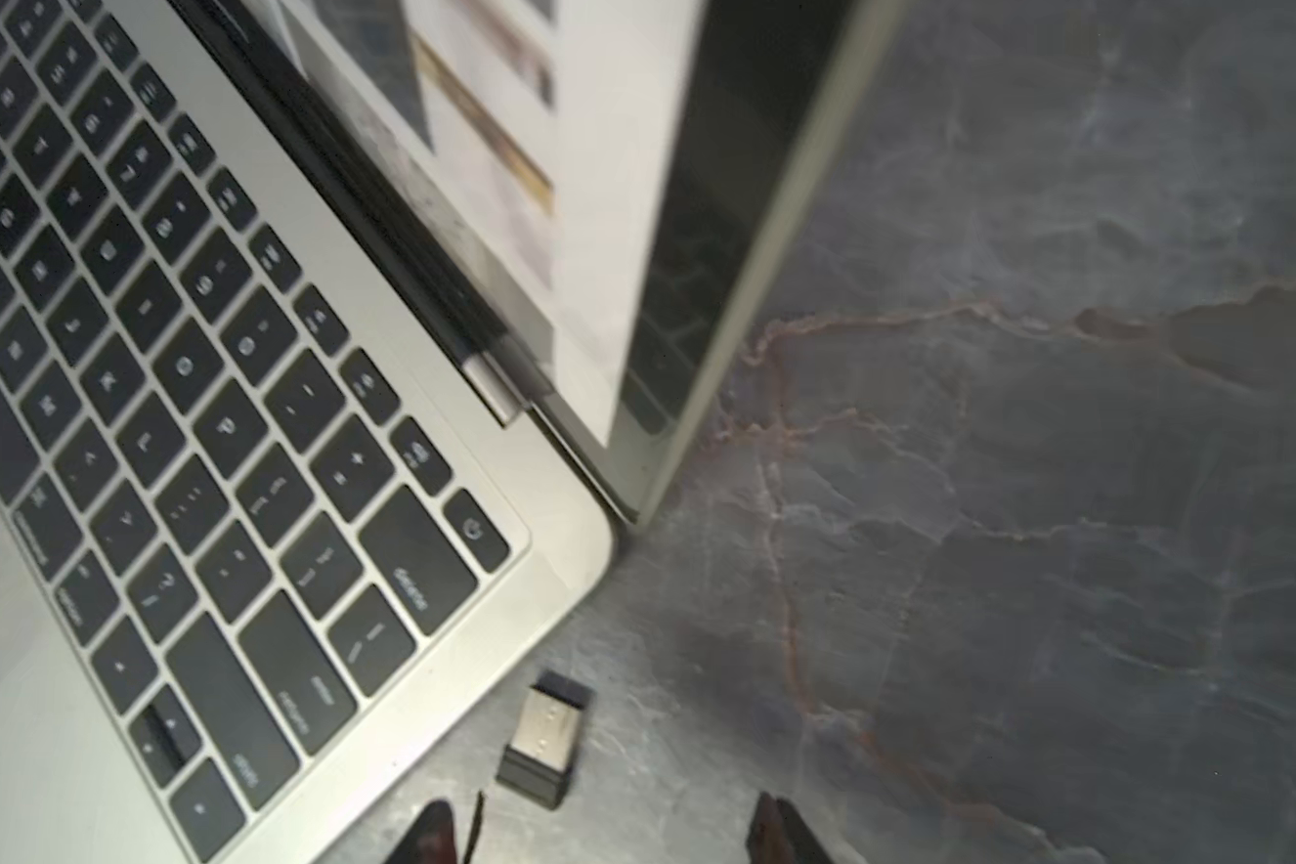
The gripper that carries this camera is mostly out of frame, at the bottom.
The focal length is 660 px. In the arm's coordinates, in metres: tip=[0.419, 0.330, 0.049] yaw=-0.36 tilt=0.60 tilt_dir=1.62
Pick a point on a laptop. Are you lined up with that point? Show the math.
Laptop: at (221, 255)
Where the gripper would land if lowered straight down: (652, 761)
Gap right in the image ≈ -0.101 m
Gap up in the image ≈ 0.101 m
Image right, in the arm's axes = (cos(yaw), sin(yaw)) = (cos(-0.36), sin(-0.36)) = (0.936, -0.352)
Image up, in the arm's axes = (-sin(yaw), cos(yaw)) = (0.352, 0.936)
Move = gap right × image right + gap up × image up = -0.101 × (0.936, -0.352) + 0.101 × (0.352, 0.936) = (-0.059, 0.130) m
Goal = tip + move = (0.419, 0.330) + (-0.059, 0.130) = (0.360, 0.460) m
Distance to move = √((-0.059)² + 0.130²) = 0.143 m
Lined up (within 0.02 m)? 0.143 ≥ 0.02, so no
